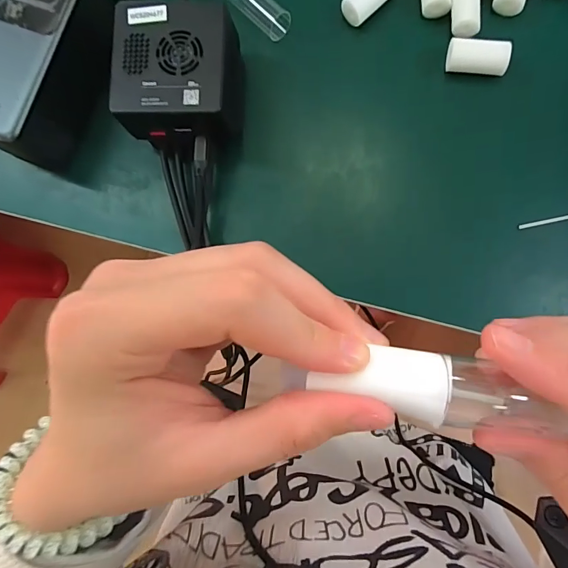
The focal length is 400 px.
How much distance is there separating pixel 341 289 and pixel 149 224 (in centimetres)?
15.6

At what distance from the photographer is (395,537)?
9.38 inches

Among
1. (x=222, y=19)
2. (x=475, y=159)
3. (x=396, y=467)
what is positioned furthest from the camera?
(x=396, y=467)

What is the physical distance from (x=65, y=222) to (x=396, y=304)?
26.8 cm

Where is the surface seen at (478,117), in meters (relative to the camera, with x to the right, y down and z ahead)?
(0.147, -0.126, 0.290)

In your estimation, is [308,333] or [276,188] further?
[276,188]

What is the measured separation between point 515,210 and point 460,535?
24.9cm

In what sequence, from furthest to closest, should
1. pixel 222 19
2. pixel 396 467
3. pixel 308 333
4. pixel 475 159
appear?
pixel 396 467
pixel 475 159
pixel 222 19
pixel 308 333

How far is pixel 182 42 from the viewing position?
0.263m

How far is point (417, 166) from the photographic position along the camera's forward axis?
30.9cm

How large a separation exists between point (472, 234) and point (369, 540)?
0.231m

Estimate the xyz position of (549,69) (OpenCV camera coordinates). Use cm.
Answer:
(19.5, -15.7, 27.7)

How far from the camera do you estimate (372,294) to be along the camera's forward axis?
327 millimetres

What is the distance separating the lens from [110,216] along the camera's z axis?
317 millimetres

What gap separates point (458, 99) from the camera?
290 millimetres

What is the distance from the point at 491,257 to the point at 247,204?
7.65 inches

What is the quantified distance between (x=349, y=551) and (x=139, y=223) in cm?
26.7

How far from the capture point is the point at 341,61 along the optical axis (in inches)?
12.01

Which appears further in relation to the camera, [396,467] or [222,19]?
[396,467]

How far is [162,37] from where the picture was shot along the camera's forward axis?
266mm

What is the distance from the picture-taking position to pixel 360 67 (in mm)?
304

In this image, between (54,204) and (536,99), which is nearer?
(536,99)

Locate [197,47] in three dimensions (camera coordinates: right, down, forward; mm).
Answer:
(-54, -151, 262)
